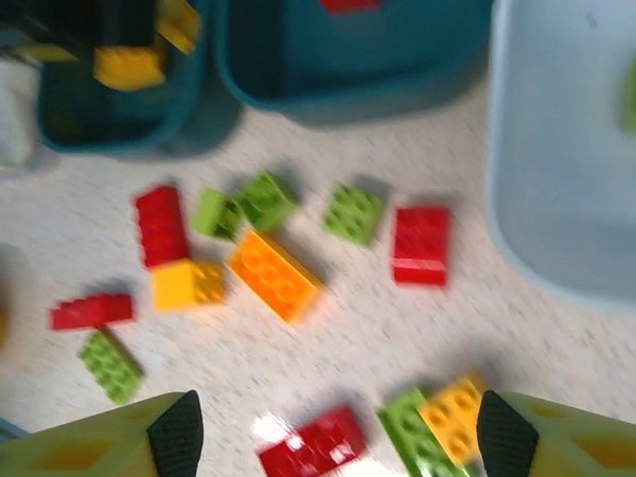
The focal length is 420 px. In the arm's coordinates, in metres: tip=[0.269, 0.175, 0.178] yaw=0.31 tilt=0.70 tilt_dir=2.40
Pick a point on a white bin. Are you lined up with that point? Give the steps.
White bin: at (565, 181)
Going straight down, the gripper lands at: (448, 350)
Error right in the image ≈ 0.069 m
Error up in the image ≈ 0.093 m
Image right, in the arm's axes = (cos(yaw), sin(yaw)) = (cos(0.31), sin(0.31)) = (0.952, 0.305)
Image up, in the arm's axes = (-sin(yaw), cos(yaw)) = (-0.305, 0.952)
Move = error right * image right + error up * image up = 0.069 * (0.952, 0.305) + 0.093 * (-0.305, 0.952) = (0.037, 0.110) m
Target = tip + move = (0.269, 0.175) + (0.037, 0.110) = (0.306, 0.285) m
Distance to move = sqrt(0.037^2 + 0.110^2) = 0.116 m
Lined up (within 0.02 m)? 0.116 >= 0.02, so no
